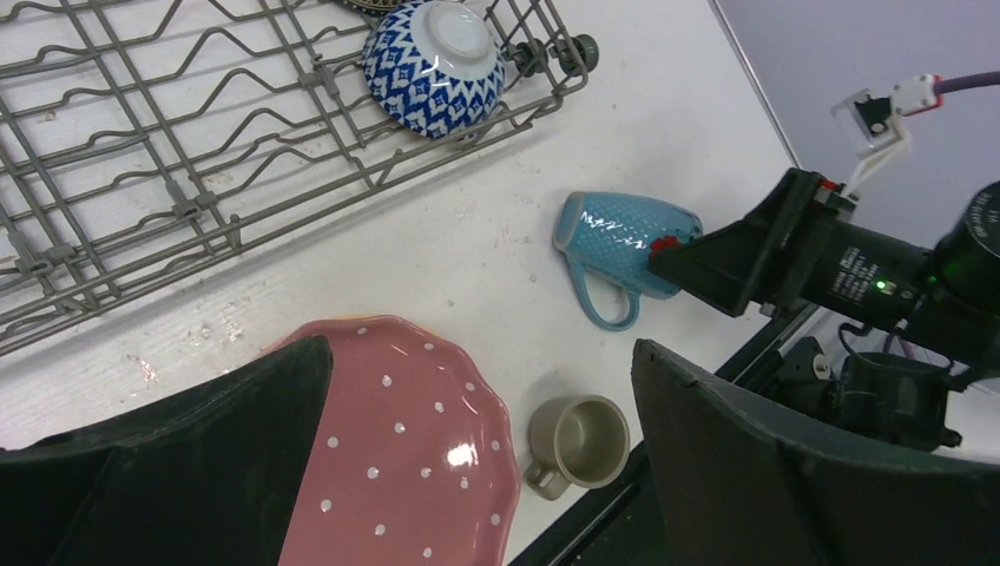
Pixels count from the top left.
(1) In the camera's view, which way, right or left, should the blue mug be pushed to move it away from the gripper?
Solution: right
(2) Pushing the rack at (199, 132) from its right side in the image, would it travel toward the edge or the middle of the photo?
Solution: the edge
